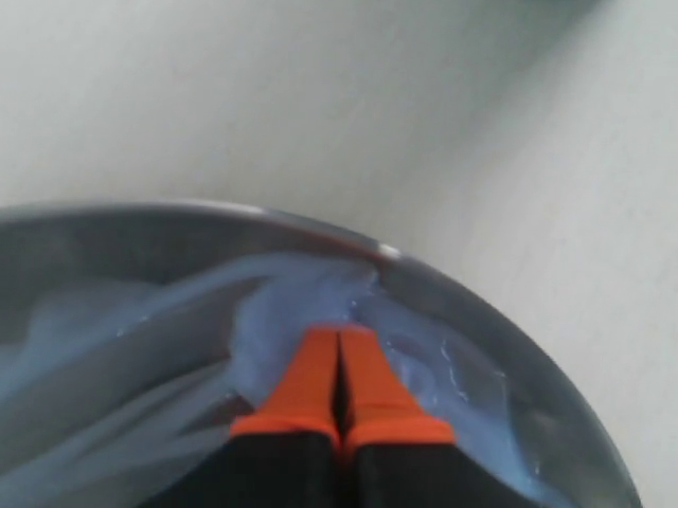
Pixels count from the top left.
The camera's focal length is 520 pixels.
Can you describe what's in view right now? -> My orange-tipped gripper is over a round, grey metal container with translucent, bluish-white material inside, and the container rests on a pale surface.
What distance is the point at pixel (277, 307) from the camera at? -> Roughly 12.1 centimetres
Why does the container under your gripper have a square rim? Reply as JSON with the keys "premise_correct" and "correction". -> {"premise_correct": false, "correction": "The container's rim is curved, not square."}
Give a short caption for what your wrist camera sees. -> Gripper reaching into a metal container
